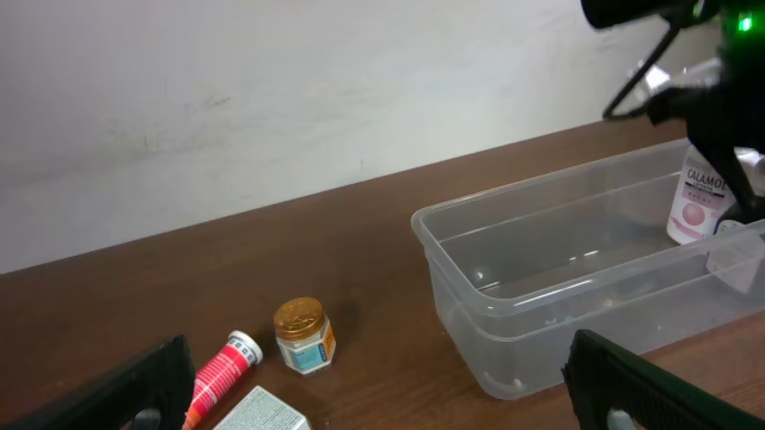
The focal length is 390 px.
Q: If this photo were mirrored left-to-right, would the white bottle at x=705, y=198 appear on the right or left of the jar?
A: left
Q: If you had to point to where the white bottle at x=705, y=198 is, would you point left or right of centre?
A: right
Q: The red tube should sit in the middle of the final image. Adding canvas is not allowed, only trimming: which side, left or right?
A: right
Q: Would the centre of the photo get closer to the red tube if the red tube were nudged slightly rightward?
A: yes
